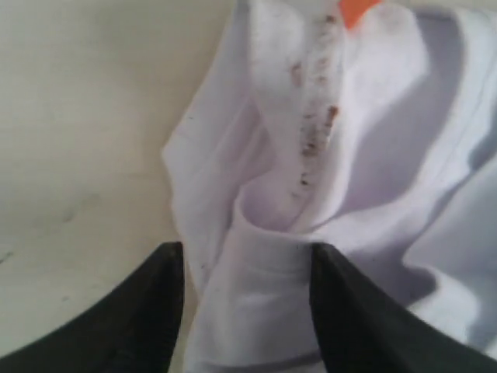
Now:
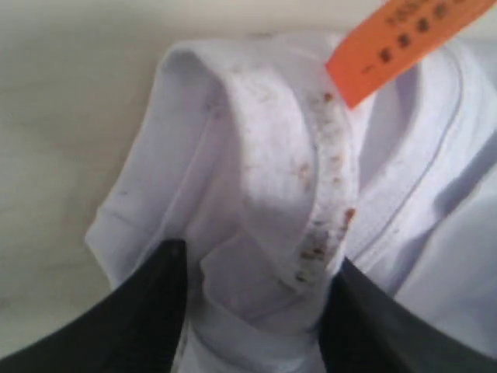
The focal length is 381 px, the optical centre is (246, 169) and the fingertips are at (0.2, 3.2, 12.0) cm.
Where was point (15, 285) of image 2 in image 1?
[98, 183]
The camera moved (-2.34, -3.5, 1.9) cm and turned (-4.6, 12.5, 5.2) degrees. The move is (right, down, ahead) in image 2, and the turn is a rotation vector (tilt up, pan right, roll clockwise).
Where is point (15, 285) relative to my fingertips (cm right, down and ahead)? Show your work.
Match in image 1: (98, 183)
Lens distortion: small
With the camera's turn undone = (98, 183) rotated by (4.6, -12.5, -5.2) degrees = (-7, 171)
Disparity in y = 171 - 285 = -114 px
Pixels from centre = 171 - 169 = 2 px
Depth = (focal length · move down - pixels from centre · move ahead) / disparity = (381 · (-3.5) - 2 · 1.9) / (-114) = (-1333.5 - 3.8) / (-114) = -1337.3 / (-114) = 11.7 cm
Right of the camera = (x - centre x) · depth / focal length = (15 - 246) · 11.7 / 381 = -7.1 cm
Down from the camera = (y - centre y) · depth / focal length = (285 - 169) · 11.7 / 381 = 3.6 cm
From the fingertips = (right, down, depth) - fingertips = (-7.1, 3.6, 11.7) - (0.2, 3.2, 12.0) = (-7.3, 0.4, -0.3) cm
Is that point where the fingertips would close? no
